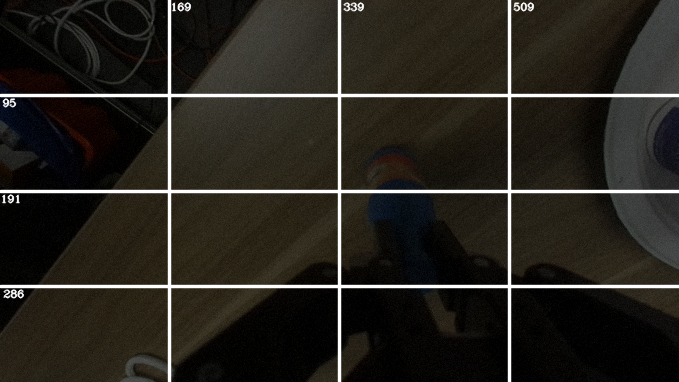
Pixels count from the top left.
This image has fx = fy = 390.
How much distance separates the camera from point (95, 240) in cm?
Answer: 30.1 centimeters
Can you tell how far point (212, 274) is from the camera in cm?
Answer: 30.3 centimeters
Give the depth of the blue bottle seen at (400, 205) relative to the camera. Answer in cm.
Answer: 17.8 centimeters
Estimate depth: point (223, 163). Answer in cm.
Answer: 25.9 centimeters
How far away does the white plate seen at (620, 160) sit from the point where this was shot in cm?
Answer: 20.7 centimeters
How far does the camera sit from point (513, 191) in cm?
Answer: 24.5 centimeters
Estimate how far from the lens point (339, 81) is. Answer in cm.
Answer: 22.7 centimeters
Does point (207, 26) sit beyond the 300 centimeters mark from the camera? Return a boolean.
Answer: false
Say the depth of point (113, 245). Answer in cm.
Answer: 30.1 centimeters
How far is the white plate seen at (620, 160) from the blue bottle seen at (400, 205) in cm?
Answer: 12.7 centimeters
